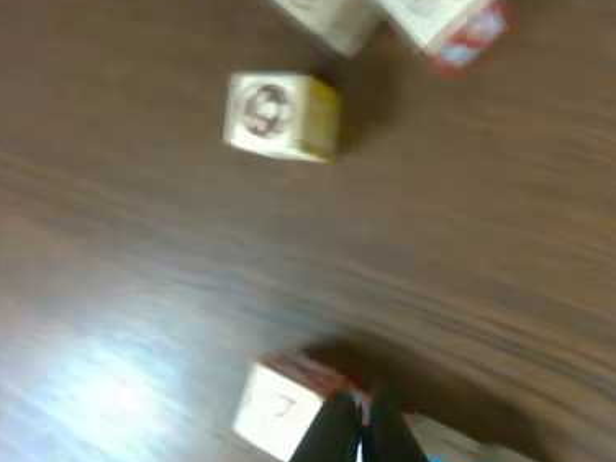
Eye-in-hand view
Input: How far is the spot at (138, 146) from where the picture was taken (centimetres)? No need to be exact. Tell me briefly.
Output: 28 cm.
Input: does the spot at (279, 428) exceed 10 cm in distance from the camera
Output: Yep
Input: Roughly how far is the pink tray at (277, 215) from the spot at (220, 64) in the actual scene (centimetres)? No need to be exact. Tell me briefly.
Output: The camera can't see the pink tray from here.
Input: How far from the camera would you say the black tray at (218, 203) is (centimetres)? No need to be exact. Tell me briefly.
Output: I can't answer that: there isn't a black tray in the photo.
